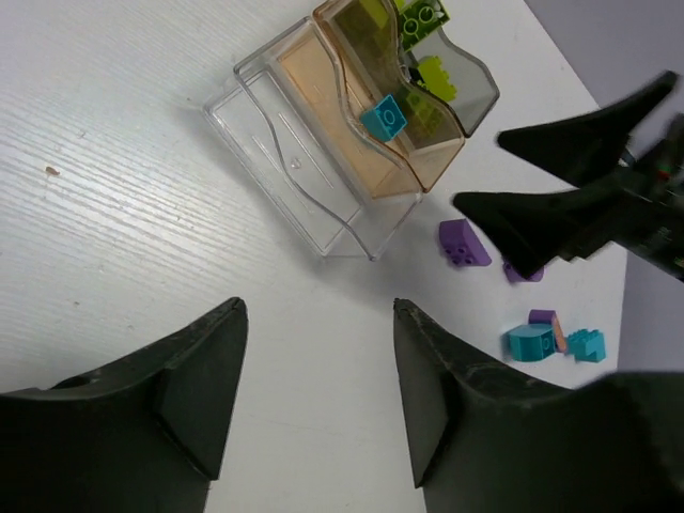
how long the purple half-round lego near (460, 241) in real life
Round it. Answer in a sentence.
The longest measurement of the purple half-round lego near (460, 241) is around 6 cm.

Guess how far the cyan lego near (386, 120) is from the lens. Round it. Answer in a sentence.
The cyan lego near (386, 120) has a depth from the camera of 37 cm.

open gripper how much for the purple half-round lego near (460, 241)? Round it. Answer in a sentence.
The real-world width of the purple half-round lego near (460, 241) is close to 4 cm.

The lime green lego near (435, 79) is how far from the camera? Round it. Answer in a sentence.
The lime green lego near (435, 79) is at a depth of 41 cm.

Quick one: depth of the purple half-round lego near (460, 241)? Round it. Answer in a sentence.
Along the camera's viewing axis, the purple half-round lego near (460, 241) is 43 cm out.

